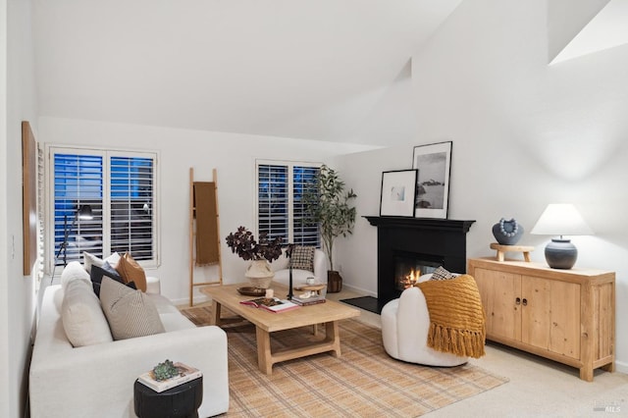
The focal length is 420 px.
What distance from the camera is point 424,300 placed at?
11.7ft

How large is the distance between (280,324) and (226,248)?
2.99 metres

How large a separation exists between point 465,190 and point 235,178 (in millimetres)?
3208

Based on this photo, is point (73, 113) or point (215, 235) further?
point (215, 235)

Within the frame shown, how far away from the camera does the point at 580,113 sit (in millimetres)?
3742

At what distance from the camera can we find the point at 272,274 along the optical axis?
14.2 feet

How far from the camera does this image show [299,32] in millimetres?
4629

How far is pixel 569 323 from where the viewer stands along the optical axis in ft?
11.1

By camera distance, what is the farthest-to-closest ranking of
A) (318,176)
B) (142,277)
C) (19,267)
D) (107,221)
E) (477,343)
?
(318,176)
(107,221)
(142,277)
(477,343)
(19,267)

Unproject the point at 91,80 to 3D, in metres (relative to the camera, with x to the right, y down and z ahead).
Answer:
(-2.40, -1.38, 4.59)

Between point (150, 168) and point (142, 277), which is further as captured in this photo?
point (150, 168)

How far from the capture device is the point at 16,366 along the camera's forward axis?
202 centimetres

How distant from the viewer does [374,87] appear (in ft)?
19.5

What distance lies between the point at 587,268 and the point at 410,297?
1.55 meters

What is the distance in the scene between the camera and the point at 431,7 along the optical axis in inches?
187

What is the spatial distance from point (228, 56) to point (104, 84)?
1397 mm

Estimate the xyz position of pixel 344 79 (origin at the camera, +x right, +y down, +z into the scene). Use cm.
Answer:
(41, -170, 557)

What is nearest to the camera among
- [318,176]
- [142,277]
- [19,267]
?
[19,267]

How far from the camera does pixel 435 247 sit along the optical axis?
16.7ft

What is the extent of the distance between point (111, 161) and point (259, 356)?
10.9ft

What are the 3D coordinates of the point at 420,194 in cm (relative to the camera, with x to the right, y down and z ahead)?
(134, -18, 533)

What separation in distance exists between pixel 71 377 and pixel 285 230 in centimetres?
462

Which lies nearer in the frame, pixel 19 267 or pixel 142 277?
pixel 19 267
